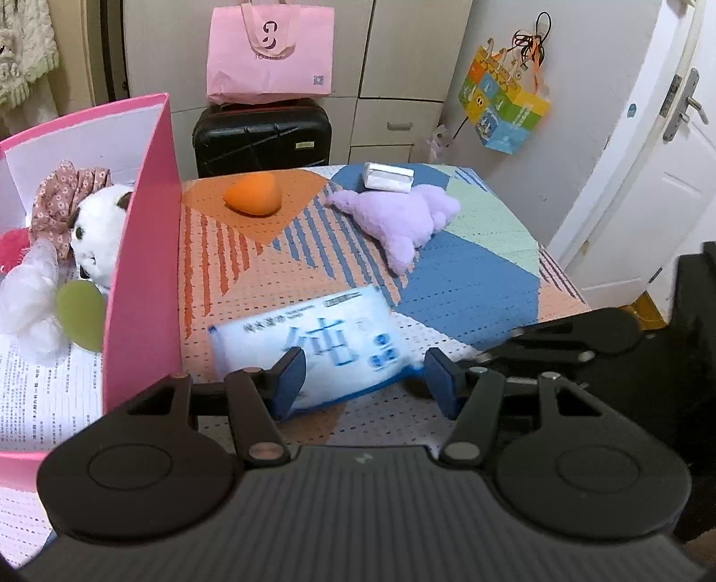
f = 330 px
the point at (x=522, y=255) distance from the orange sponge at (x=253, y=195) = 27.5 cm
depth gap the black suitcase at (x=264, y=137) vs the white plush at (x=101, y=228) = 56.5 cm
distance from camera to the orange sponge at (x=253, y=195) = 27.9 cm
Euclidean distance the pink box at (x=143, y=251) to the point at (x=293, y=71) = 74.8 cm
the small silver-white packet at (x=387, y=177) depth (from camera) = 28.7 cm
the pink box at (x=143, y=251) range from camera = 14.4 cm
the pink bag at (x=271, y=49) z distance from camera = 66.0 cm
distance from the purple plush at (x=398, y=220) to the black suitcase at (x=264, y=137) = 60.4 cm
